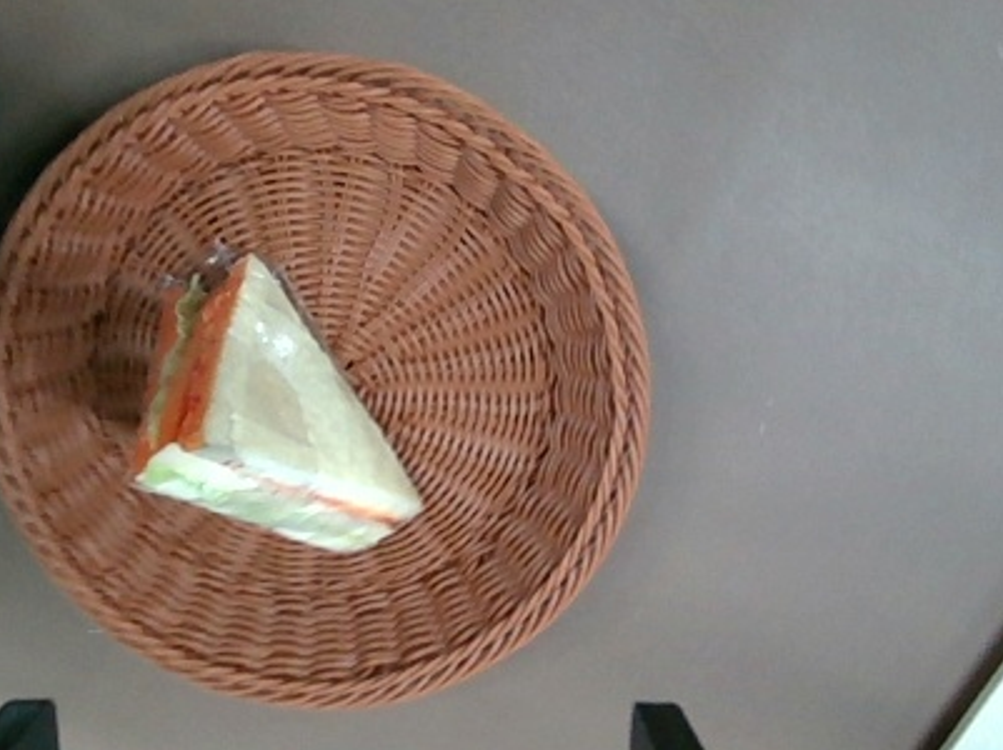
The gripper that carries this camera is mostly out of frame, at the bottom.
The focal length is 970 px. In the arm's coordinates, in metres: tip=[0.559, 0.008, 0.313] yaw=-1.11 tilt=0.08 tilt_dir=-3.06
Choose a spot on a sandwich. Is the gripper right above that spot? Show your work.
Sandwich: pixel (258, 436)
Spot straight below the gripper: (412, 369)
Error right in the picture ≈ -0.055 m
Error up in the picture ≈ -0.006 m
Picture right, in the arm's axes = (cos(yaw), sin(yaw)) = (cos(-1.11), sin(-1.11)) = (0.445, -0.896)
Picture up, in the arm's axes = (-sin(yaw), cos(yaw)) = (0.896, 0.445)
Move = error right × picture right + error up × picture up = -0.055 × (0.445, -0.896) + (-0.006) × (0.896, 0.445) = (-0.030, 0.047) m
Goal = tip + move = (0.559, 0.008) + (-0.030, 0.047) = (0.529, 0.055) m
Length of the move = √((-0.030)² + 0.047²) = 0.056 m
Lined up (within 0.02 m)? 0.056 ≥ 0.02, so no
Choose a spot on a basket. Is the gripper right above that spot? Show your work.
Basket: pixel (453, 266)
Spot straight below the gripper: (412, 369)
Error right in the picture ≈ 0.019 m
Error up in the picture ≈ 0.047 m
Picture right, in the arm's axes = (cos(yaw), sin(yaw)) = (cos(-1.11), sin(-1.11)) = (0.445, -0.896)
Picture up, in the arm's axes = (-sin(yaw), cos(yaw)) = (0.896, 0.445)
Move = error right × picture right + error up × picture up = 0.019 × (0.445, -0.896) + 0.047 × (0.896, 0.445) = (0.051, 0.004) m
Goal = tip + move = (0.559, 0.008) + (0.051, 0.004) = (0.610, 0.012) m
Length of the move = √(0.051² + 0.004²) = 0.051 m
Lined up (within 0.02 m)? 0.051 ≥ 0.02, so no
